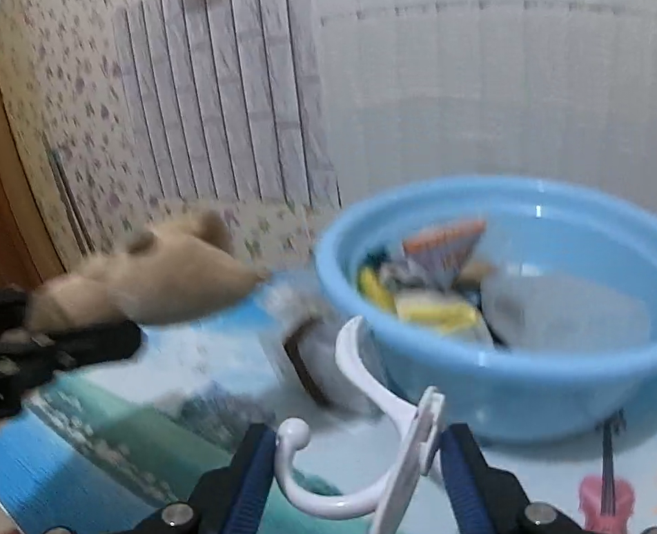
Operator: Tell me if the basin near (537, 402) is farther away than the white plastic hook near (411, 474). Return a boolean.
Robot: true
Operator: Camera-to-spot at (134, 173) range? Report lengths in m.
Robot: 1.220 m
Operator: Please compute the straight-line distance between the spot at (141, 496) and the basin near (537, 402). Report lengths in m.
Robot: 0.237 m
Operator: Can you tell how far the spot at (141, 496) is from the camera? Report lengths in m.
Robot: 0.219 m
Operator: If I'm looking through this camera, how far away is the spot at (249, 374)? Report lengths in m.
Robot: 0.314 m
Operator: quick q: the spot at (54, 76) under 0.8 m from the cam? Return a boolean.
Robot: false
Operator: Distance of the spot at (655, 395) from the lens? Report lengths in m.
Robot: 0.219 m
